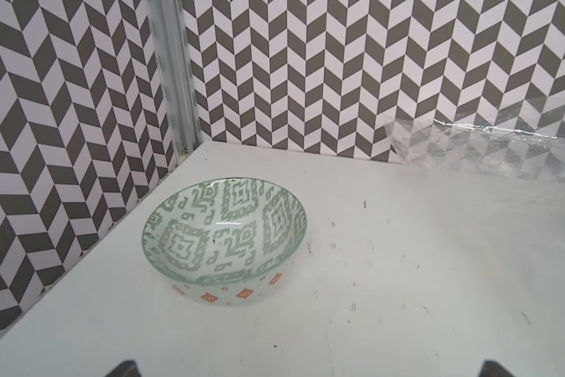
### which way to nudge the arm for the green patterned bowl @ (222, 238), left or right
Left.

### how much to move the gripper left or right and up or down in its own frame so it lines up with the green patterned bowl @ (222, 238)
5.7 cm left, 11.7 cm down.

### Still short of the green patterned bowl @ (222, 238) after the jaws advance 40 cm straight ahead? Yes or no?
No.

